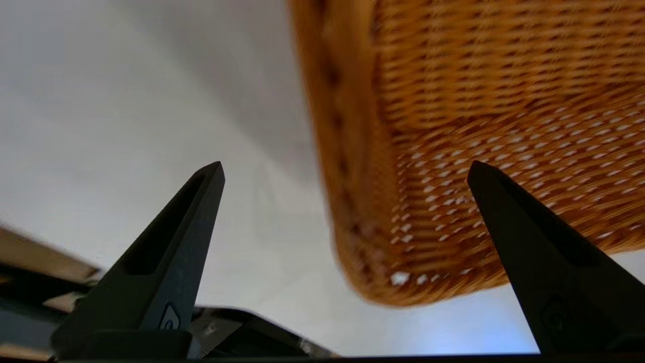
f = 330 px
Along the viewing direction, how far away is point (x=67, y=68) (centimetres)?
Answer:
13.4
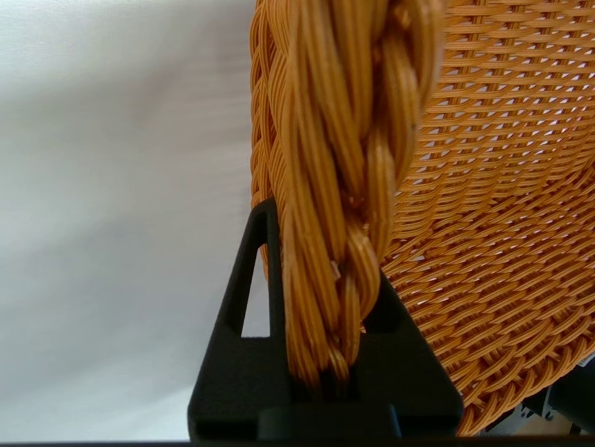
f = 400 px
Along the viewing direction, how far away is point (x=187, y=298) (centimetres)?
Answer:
20.3
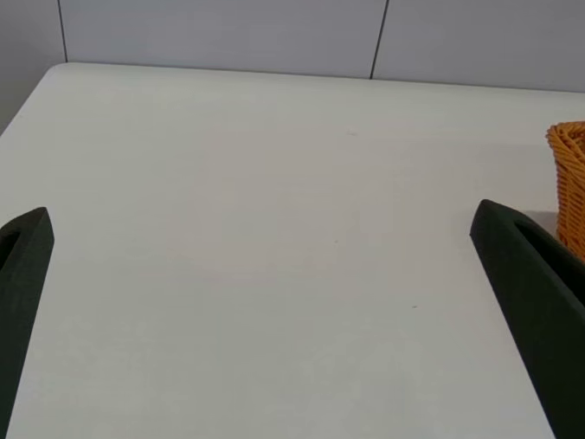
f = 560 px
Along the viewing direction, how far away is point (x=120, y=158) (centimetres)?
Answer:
51.7
